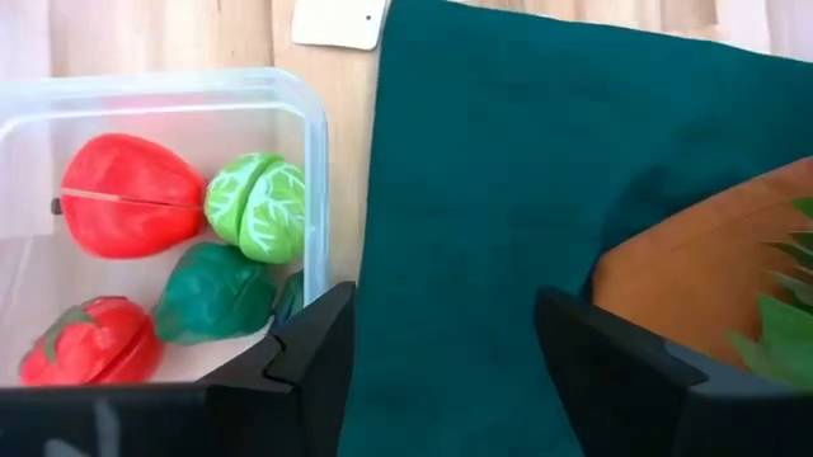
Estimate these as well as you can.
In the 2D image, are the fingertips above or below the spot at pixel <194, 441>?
above
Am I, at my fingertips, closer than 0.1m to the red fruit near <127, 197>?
no
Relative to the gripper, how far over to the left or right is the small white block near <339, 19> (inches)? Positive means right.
-1.8
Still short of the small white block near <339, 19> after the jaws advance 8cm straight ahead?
yes
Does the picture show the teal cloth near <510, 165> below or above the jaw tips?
above
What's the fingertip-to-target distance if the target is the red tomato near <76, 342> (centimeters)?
16.7
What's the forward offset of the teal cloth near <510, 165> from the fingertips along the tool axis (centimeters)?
11.1
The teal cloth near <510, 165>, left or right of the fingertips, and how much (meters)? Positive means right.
0.043
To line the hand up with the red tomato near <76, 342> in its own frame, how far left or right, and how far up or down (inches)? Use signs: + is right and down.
-5.9, 2.0
